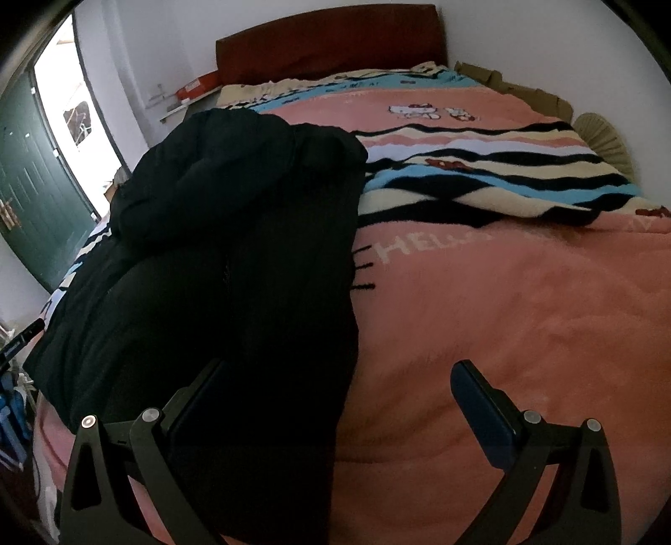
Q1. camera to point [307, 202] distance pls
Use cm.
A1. 23.0 cm.

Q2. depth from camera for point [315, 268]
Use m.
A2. 0.162 m.

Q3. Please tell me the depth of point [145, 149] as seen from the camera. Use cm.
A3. 101.3 cm.

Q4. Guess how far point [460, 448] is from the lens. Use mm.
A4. 105 mm.

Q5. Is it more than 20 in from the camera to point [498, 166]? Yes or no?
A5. No.

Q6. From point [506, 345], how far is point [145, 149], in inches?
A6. 68.2 in.

